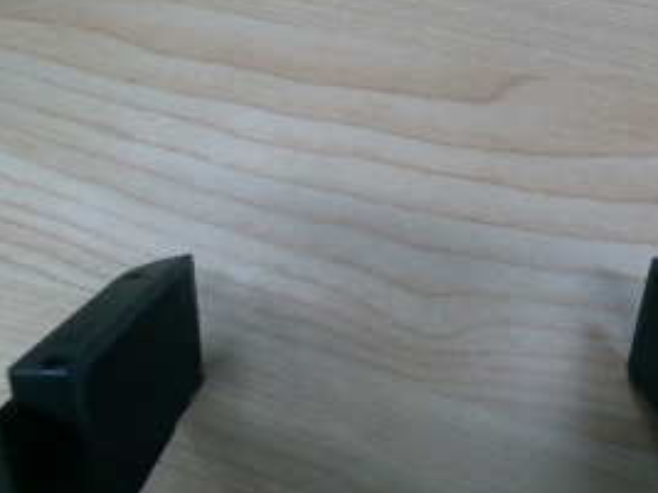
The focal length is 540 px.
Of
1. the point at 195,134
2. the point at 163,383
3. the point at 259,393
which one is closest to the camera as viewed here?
the point at 163,383

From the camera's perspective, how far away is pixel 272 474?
91 mm

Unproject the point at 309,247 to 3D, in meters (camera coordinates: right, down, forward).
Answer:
(-0.004, 0.000, 0.113)

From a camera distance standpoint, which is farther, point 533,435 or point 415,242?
point 415,242

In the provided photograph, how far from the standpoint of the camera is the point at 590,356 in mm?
97

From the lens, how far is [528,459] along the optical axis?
8.9cm

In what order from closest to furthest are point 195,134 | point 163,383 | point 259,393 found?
point 163,383 → point 259,393 → point 195,134

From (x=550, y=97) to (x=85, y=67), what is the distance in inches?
4.70

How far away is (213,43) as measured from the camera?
0.15m

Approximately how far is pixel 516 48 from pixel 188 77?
0.09 metres

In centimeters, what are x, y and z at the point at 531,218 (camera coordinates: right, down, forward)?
(4.4, -0.6, 11.3)

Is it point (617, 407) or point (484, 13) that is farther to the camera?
point (484, 13)

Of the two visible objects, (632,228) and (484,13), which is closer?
(632,228)

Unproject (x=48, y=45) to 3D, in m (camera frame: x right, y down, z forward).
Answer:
(-0.075, -0.054, 0.150)

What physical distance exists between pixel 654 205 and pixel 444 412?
0.07 m

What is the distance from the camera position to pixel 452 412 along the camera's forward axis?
94 millimetres

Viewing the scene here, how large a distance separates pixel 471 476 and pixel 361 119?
3.26 inches

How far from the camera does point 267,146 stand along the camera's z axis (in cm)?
12.8

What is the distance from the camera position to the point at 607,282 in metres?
0.10

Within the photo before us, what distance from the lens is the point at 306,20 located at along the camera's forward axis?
5.87 inches

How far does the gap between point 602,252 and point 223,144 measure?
8.8 centimetres

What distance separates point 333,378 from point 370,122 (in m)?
0.06

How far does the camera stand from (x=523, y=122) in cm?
12.6
